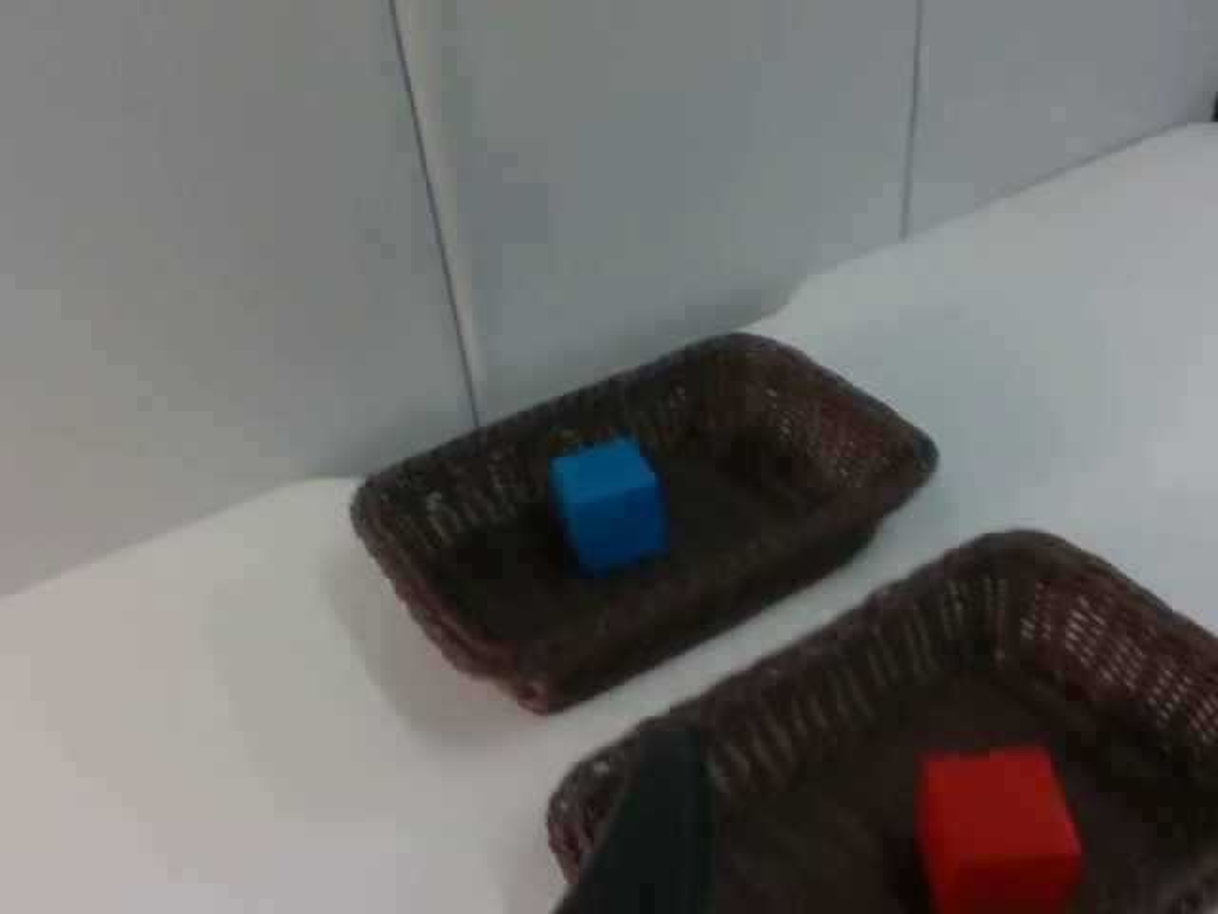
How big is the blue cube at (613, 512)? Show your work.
Real size ~ 6.6 cm
Endpoints: (594, 448), (628, 561)
Apparent size = sqrt((628 - 594)**2 + (561 - 448)**2) = 118 px
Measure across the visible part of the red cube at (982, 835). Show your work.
Real size ~ 6.1 cm
Endpoints: (920, 840), (1074, 829)
Apparent size = sqrt((1074 - 920)**2 + (840 - 829)**2) = 154 px
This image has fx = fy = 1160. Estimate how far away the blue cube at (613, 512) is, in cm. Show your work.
Depth = focal length * real size / apparent size = 1160 * 6.6 / 118 = 64.9 cm
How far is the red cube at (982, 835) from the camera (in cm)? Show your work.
Depth = focal length * real size / apparent size = 1160 * 6.1 / 154 = 45.9 cm
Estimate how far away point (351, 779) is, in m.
0.58
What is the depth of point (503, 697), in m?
0.61
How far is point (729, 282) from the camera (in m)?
0.90
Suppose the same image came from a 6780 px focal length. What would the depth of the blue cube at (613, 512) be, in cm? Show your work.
Depth = focal length * real size / apparent size = 6780 * 6.6 / 118 = 379.2 cm
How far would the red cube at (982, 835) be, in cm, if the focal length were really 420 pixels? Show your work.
Depth = focal length * real size / apparent size = 420 * 6.1 / 154 = 16.6 cm
